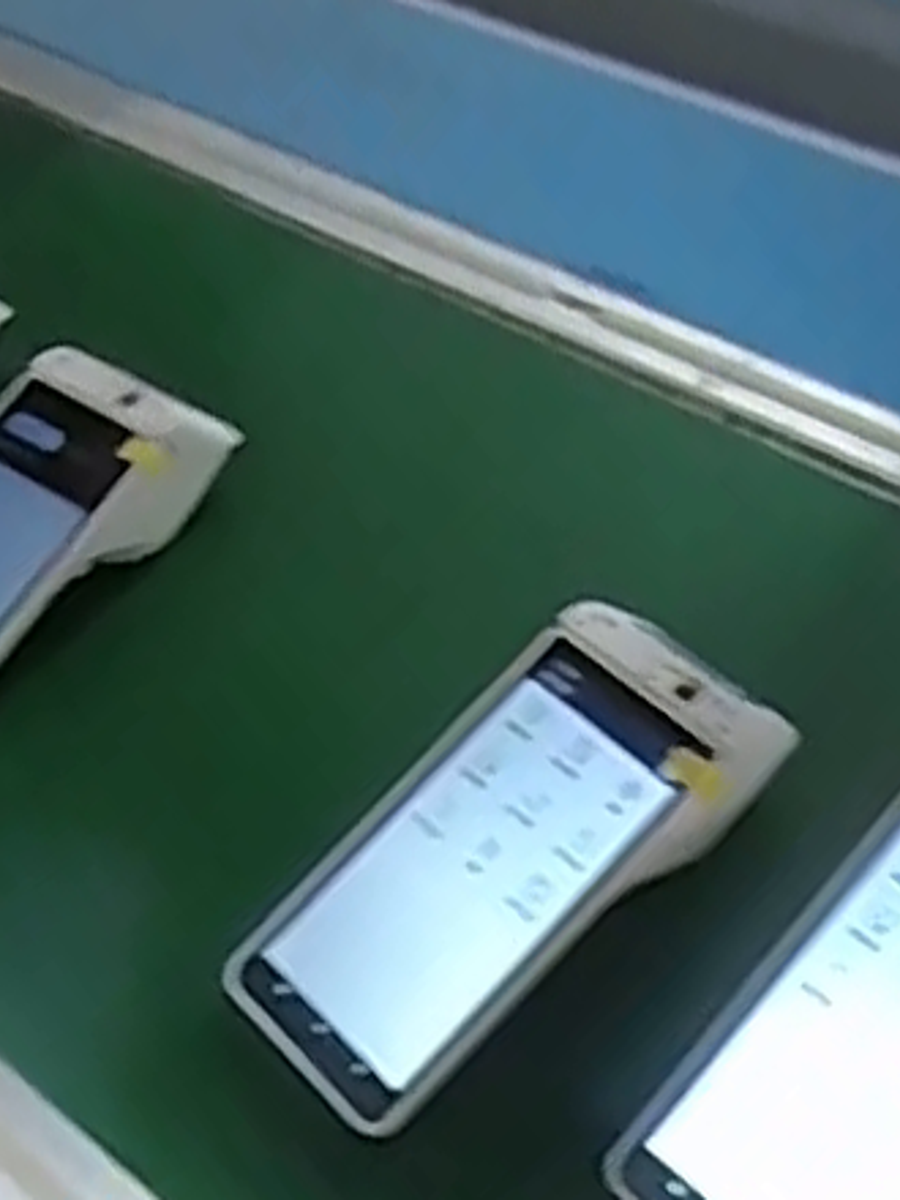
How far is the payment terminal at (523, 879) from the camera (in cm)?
55.2
